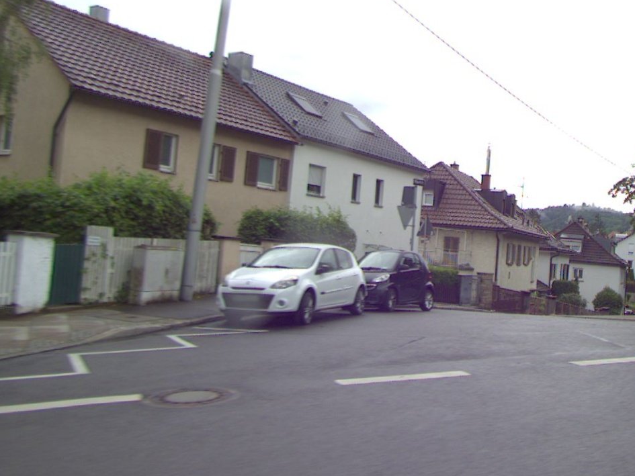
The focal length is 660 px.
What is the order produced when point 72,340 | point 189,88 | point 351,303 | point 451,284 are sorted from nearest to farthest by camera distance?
point 72,340 → point 351,303 → point 189,88 → point 451,284

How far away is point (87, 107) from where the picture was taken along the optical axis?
59.5 ft

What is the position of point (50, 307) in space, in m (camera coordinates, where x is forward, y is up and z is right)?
(12.14, -1.11, -4.39)

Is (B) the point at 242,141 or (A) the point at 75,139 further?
(B) the point at 242,141

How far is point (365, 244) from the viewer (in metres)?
26.8

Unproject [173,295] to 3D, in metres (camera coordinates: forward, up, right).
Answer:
(14.47, -1.13, -2.89)

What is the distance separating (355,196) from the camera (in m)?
26.2

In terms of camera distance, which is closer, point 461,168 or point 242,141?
point 242,141

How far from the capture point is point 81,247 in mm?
12841

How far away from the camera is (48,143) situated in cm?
1788

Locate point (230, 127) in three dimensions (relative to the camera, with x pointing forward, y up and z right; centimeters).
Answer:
(2153, 336, -265)

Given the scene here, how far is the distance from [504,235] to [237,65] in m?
17.6

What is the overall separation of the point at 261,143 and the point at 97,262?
10162 mm

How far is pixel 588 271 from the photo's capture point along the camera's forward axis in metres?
62.3

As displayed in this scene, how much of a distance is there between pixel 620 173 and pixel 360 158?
998 centimetres

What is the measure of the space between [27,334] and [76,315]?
5.59ft

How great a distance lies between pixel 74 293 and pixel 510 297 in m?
20.1

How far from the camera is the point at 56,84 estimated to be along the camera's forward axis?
17887mm

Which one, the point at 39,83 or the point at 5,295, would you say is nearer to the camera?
the point at 5,295

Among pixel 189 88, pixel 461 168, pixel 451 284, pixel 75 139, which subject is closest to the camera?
pixel 75 139

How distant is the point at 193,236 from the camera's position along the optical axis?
1486 cm

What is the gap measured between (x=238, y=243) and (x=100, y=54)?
7.01 meters

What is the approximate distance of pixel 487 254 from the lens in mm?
34733
